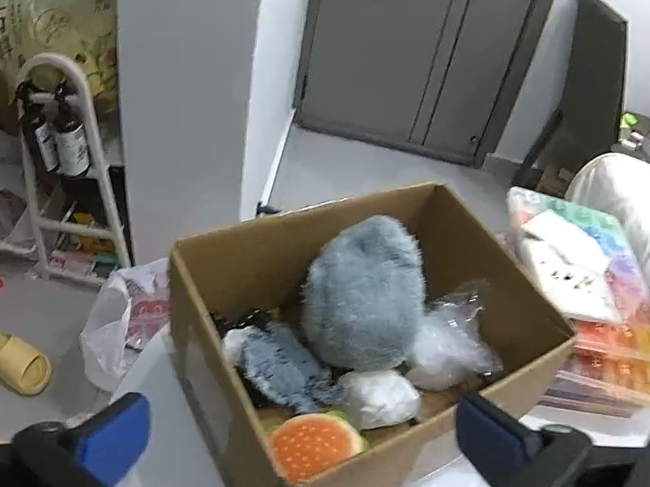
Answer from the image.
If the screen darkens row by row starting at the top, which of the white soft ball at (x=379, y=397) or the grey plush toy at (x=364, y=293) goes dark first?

the grey plush toy

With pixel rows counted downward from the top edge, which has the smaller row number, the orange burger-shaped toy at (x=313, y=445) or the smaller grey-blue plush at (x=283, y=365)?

the smaller grey-blue plush

